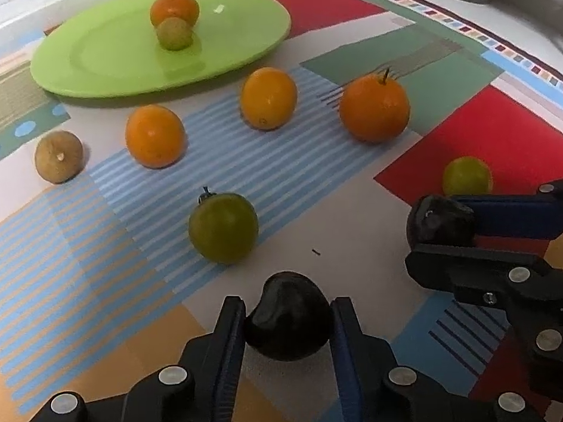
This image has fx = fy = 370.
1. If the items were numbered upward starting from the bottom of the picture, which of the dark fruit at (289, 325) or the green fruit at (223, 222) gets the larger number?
The green fruit.
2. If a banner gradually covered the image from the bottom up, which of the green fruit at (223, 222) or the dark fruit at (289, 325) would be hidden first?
The dark fruit.
